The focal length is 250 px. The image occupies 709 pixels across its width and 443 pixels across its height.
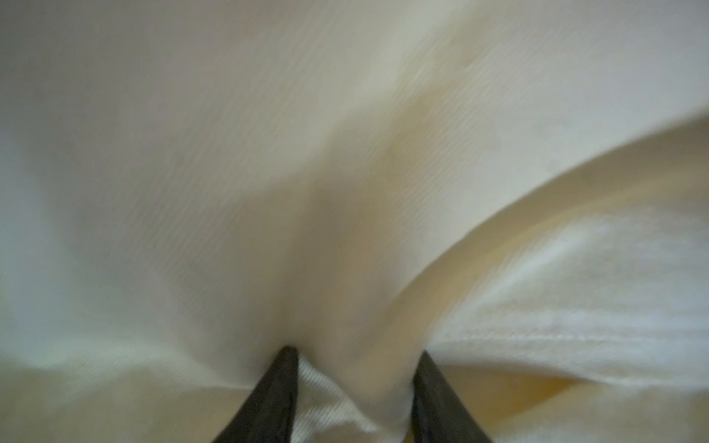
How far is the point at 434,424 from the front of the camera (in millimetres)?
67

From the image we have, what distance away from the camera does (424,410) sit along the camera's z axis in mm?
74

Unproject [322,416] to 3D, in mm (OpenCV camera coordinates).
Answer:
(-12, 71, 96)

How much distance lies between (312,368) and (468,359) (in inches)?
2.33

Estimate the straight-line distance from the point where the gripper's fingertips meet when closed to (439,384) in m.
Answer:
0.034

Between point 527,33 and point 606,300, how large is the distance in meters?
0.074

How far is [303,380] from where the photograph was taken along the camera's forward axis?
96 mm

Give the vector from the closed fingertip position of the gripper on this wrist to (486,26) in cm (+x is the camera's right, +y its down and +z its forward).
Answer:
(3.2, -9.5, -3.5)

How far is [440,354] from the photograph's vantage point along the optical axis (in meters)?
0.090

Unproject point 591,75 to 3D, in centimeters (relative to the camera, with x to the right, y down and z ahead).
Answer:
(5.9, -3.4, 6.2)

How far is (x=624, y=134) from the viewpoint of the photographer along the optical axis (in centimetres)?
6.3

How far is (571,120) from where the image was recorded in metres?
0.064

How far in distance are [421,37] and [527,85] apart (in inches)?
1.15

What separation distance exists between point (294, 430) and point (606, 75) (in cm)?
14.2

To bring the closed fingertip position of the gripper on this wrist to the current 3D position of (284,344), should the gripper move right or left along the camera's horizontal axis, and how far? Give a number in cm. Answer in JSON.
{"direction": "left", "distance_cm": 2.7}

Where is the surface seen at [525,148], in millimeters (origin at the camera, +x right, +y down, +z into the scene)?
(46, -18, 66)

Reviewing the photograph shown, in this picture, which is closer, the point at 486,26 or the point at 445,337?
the point at 486,26

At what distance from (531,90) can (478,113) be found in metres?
0.014

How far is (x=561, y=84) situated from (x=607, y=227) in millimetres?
38

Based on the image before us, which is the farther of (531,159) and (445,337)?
(445,337)

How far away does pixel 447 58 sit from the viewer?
6.3cm

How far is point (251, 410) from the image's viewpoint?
2.56 inches

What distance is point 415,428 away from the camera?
3.37 inches
